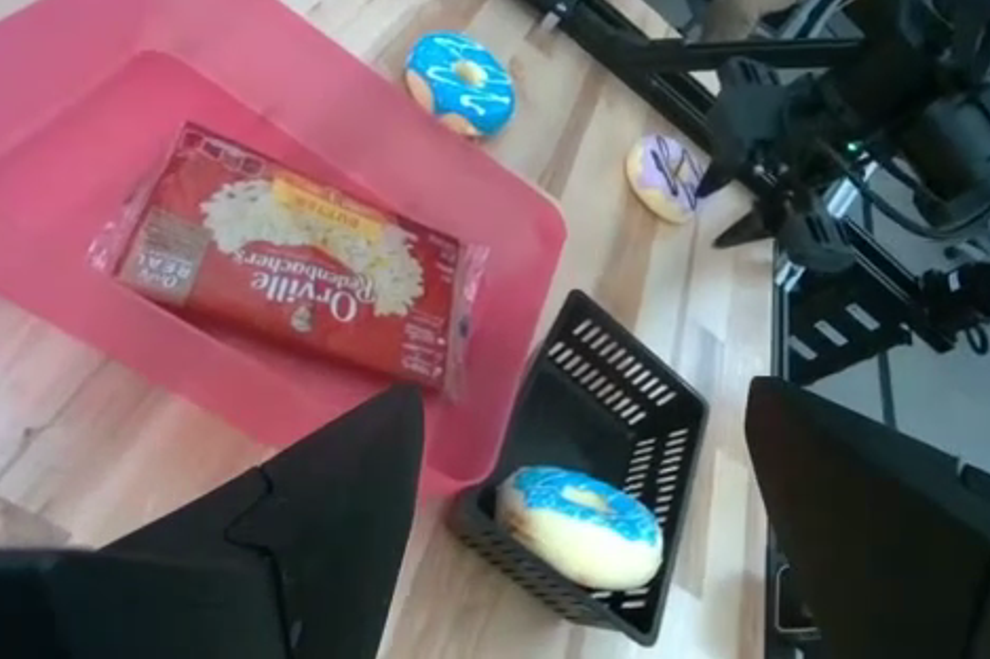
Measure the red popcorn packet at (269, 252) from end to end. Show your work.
Physical span: about 17.7 cm
Edge pixels: (135, 196), (468, 336)
Span in pixels = sqrt((468 - 135)^2 + (336 - 196)^2) = 361 px
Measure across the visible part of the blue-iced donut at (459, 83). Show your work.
Physical span: about 8.0 cm
Edge pixels: (414, 46), (507, 118)
Span in pixels = sqrt((507 - 414)^2 + (118 - 46)^2) = 118 px
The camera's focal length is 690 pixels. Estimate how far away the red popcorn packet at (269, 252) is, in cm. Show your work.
Distance = focal length * physical span / span in pixels = 690 * 17.7 / 361 = 33.8 cm
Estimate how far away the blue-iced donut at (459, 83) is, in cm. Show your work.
Distance = focal length * physical span / span in pixels = 690 * 8.0 / 118 = 46.8 cm
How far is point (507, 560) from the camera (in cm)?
31.6
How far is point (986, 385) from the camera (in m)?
2.88
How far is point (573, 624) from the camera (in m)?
0.35
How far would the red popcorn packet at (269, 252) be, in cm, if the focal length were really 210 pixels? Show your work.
Distance = focal length * physical span / span in pixels = 210 * 17.7 / 361 = 10.3 cm
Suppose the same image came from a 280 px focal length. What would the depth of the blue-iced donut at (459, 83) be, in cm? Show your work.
Distance = focal length * physical span / span in pixels = 280 * 8.0 / 118 = 19.0 cm
